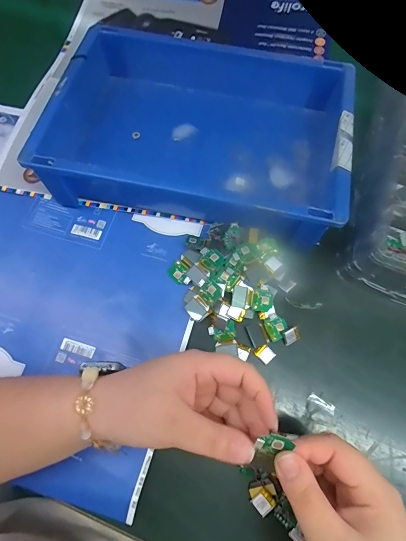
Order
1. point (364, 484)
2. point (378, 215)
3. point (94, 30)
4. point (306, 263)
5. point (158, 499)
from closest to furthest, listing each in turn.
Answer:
point (364, 484) → point (158, 499) → point (378, 215) → point (306, 263) → point (94, 30)

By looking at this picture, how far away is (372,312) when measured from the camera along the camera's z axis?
32.0 cm

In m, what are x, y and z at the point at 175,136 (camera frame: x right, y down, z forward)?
(-0.032, -0.157, 0.380)

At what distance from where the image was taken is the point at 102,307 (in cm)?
32.2

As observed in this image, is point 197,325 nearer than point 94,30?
Yes

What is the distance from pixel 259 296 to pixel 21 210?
0.273 m

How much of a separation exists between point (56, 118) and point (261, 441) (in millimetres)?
344

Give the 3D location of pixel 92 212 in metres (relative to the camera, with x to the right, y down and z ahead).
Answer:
(-0.122, -0.063, 0.356)

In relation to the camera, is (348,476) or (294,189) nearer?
(348,476)

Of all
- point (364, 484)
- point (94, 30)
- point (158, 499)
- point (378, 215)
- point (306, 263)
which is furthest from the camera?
point (94, 30)

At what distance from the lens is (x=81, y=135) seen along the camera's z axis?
367 millimetres

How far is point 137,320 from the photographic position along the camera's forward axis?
316 millimetres

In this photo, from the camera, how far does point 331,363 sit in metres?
0.307

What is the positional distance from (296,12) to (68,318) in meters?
0.543

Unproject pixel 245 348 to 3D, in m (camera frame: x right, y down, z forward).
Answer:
(0.040, 0.074, 0.310)

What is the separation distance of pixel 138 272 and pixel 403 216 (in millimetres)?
265

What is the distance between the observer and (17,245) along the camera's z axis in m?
0.348

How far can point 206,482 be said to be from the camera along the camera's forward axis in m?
0.276

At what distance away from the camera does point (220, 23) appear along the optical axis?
0.489 m

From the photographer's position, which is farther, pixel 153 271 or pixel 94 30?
pixel 94 30

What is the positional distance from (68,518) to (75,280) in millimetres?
248

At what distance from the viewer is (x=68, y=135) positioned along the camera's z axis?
13.76 inches

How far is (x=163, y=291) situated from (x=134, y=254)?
0.169ft
